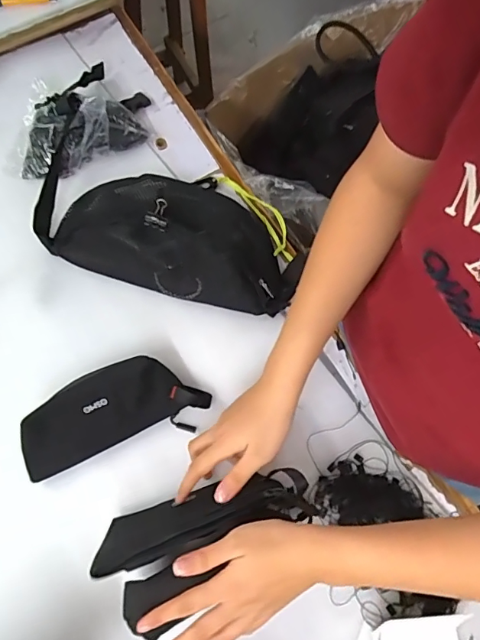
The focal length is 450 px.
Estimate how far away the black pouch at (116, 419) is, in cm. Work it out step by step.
Edges: (22, 455), (211, 394)
Real size ~ 22.3 cm
Apparent size = sqrt((211 - 22)**2 + (455 - 394)**2) = 199 px
Depth = focal length * real size / apparent size = 450 * 22.3 / 199 = 50.4 cm
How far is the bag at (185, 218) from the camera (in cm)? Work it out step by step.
Edges: (46, 174), (293, 296)
Real size ~ 34.1 cm
Apparent size = sqrt((293 - 46)**2 + (296 - 174)**2) = 275 px
Depth = focal length * real size / apparent size = 450 * 34.1 / 275 = 55.8 cm
